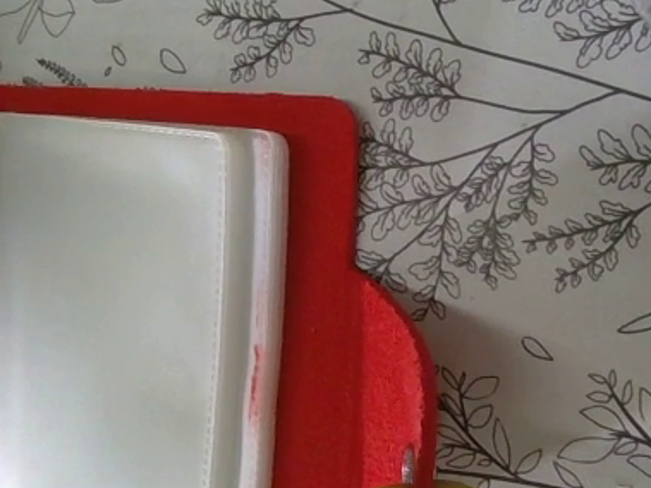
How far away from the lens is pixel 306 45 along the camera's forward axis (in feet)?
0.399

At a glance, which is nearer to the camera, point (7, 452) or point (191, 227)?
point (191, 227)

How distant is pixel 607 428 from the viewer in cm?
10.0

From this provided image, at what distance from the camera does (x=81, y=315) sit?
137mm

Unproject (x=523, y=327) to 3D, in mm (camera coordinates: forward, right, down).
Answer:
(106, 32, 14)

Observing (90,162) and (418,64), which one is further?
(90,162)

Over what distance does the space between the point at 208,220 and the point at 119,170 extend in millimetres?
22

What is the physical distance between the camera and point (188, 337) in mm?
126

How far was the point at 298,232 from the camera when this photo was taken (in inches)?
4.78

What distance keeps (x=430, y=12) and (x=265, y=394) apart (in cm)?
7.2

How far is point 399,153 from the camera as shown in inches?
4.50

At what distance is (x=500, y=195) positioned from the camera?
107 mm

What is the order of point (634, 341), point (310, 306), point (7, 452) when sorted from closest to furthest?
point (634, 341), point (310, 306), point (7, 452)

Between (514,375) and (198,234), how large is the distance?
60 millimetres

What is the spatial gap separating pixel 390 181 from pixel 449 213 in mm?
12

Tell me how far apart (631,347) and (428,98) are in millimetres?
52

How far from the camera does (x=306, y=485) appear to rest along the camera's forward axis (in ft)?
0.403

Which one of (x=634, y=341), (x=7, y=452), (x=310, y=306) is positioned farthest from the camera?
(x=7, y=452)

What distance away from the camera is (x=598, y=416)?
3.96 inches

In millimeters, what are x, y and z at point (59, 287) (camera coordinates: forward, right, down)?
(140, -52, 9)

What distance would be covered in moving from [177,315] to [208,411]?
18mm

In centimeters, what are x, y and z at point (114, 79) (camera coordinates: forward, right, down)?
(14.2, -4.2, -3.3)

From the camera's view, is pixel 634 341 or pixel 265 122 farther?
pixel 265 122
